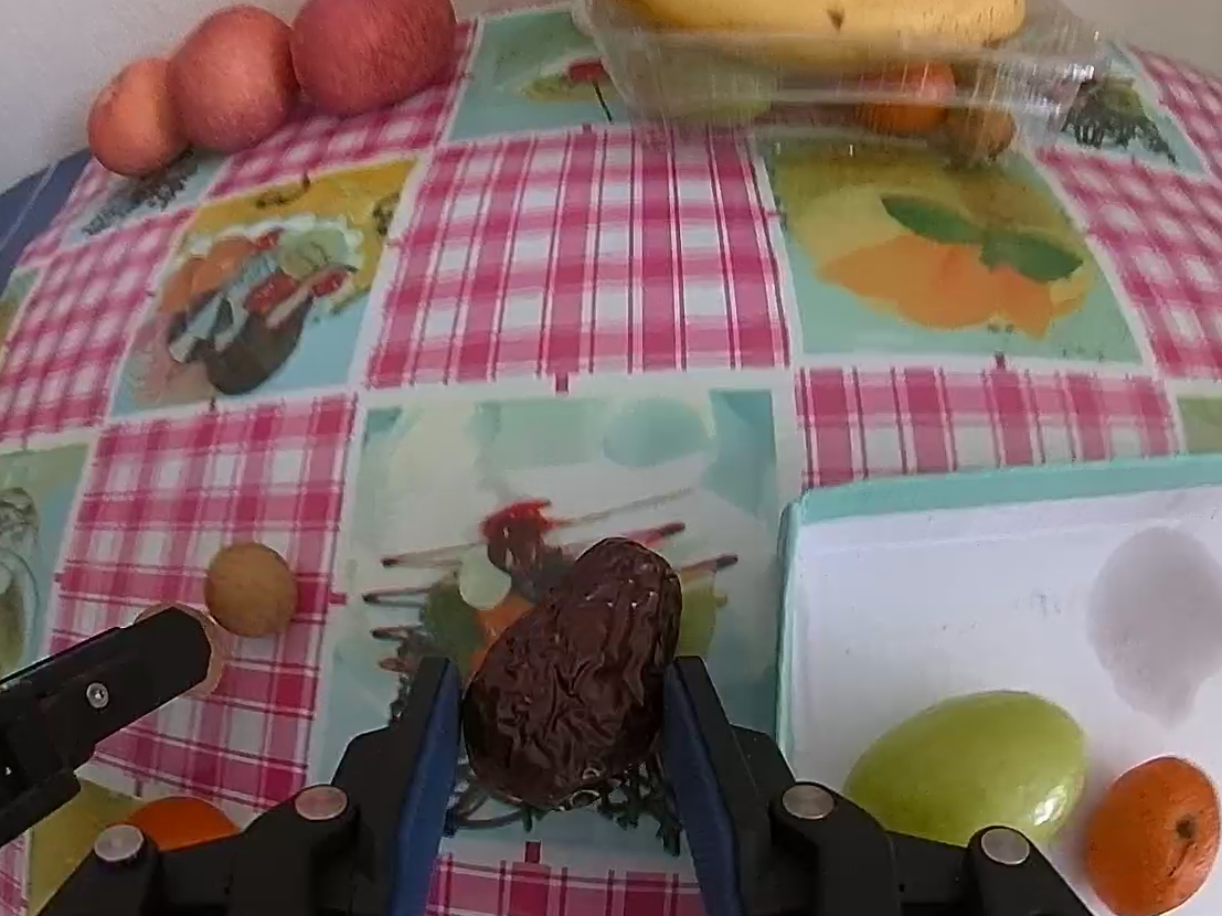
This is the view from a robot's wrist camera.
If the wrinkled dark fruit at (560,712) is tapped gently on its right side as the camera sees it, so it shifts a bit, are the green fruit at (996,757) and the wrinkled dark fruit at (560,712) further apart or closer together afterwards? Answer: Further apart
Would pushing the green fruit at (996,757) toward the wrinkled dark fruit at (560,712) send it rightward in this image? Answer: No
